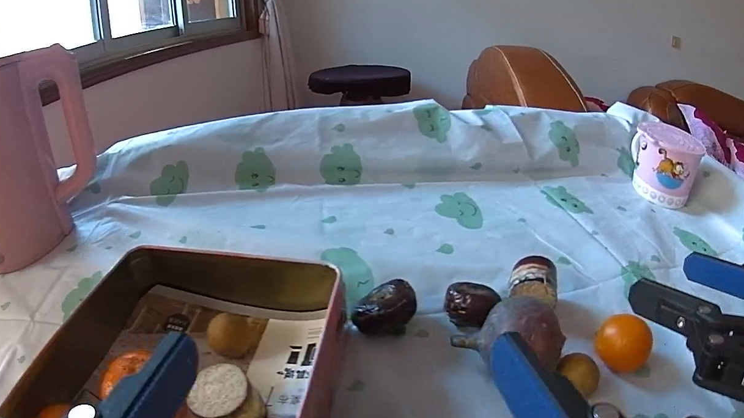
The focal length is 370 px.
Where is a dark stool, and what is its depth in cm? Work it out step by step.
Location: (360, 82)
Endpoints: (307, 85), (411, 85)
Span in the image = 411 − 307 = 104 px
Actual span ≈ 58.5 cm
Depth = focal length × actual span / span in the image = 370 × 58.5 / 104 = 208.1 cm
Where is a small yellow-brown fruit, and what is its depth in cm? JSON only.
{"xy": [228, 334], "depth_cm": 19.7}
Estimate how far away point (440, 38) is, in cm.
215.5
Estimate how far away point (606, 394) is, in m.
0.16
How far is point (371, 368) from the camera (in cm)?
19.9
